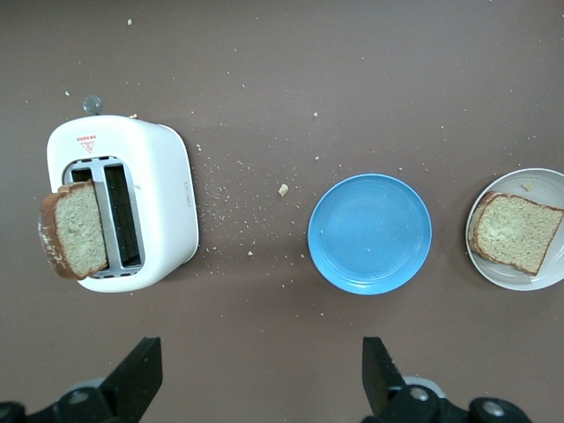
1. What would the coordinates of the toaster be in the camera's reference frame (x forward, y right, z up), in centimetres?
[40.6, -18.0, 6.7]
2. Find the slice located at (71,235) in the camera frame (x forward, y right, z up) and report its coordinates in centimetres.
[37.1, -23.3, -2.2]
